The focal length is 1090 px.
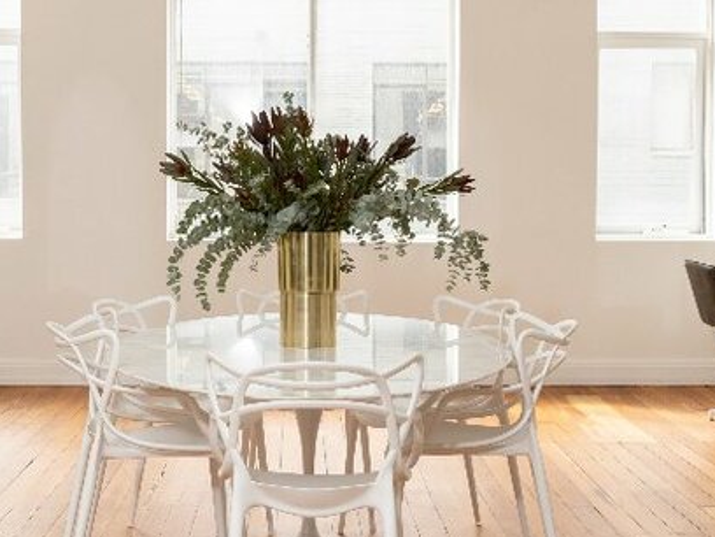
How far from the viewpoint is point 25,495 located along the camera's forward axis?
482 centimetres

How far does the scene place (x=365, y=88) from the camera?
762 cm

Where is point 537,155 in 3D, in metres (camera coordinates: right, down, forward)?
(1.23, -0.78, 7.51)

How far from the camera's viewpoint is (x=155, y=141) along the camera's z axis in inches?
290

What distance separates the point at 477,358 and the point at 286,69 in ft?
14.6

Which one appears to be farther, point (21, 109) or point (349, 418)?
point (21, 109)

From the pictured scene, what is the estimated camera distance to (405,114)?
7.67m

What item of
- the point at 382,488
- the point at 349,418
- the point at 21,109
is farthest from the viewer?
the point at 21,109

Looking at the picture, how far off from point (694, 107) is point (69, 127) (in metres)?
4.38

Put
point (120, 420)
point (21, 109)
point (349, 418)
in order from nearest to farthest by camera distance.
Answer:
point (349, 418) → point (120, 420) → point (21, 109)

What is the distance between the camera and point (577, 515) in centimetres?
471

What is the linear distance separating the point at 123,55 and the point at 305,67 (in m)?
1.27

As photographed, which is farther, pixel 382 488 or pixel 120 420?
pixel 120 420

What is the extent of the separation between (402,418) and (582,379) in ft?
15.7

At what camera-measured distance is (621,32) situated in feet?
25.3

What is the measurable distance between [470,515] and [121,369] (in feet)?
6.37

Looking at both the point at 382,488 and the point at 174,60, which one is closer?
the point at 382,488

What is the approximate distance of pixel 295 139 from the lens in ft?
11.5

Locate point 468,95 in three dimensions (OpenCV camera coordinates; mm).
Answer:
(759, -1188, 7473)

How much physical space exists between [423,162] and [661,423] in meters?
2.42

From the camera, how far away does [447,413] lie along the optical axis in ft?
12.4

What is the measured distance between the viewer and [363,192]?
11.7 feet

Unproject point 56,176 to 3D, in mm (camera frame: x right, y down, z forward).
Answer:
(-2067, -633, 7342)
